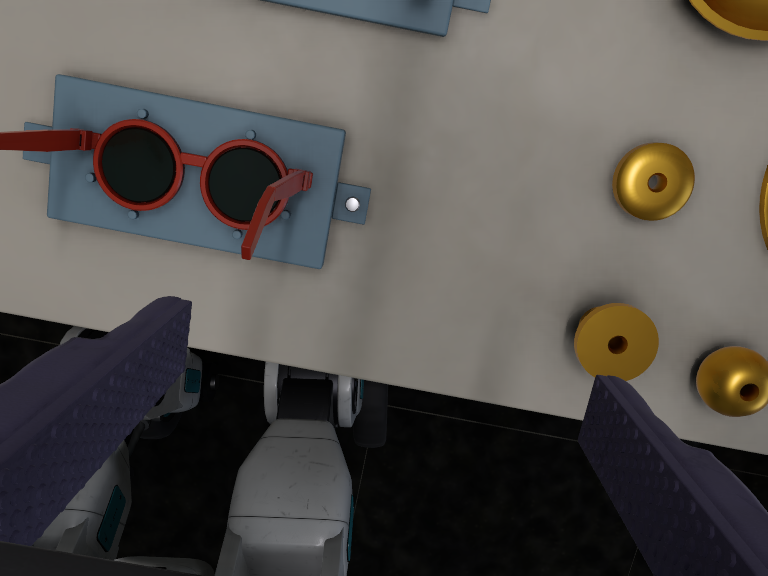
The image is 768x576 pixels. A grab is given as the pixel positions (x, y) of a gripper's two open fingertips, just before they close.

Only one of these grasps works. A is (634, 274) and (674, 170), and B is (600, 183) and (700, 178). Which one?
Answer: B

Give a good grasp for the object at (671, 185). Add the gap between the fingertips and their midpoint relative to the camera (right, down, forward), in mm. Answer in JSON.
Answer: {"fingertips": [[633, 234], [667, 125]], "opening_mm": 70, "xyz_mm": [168, -68, 409]}

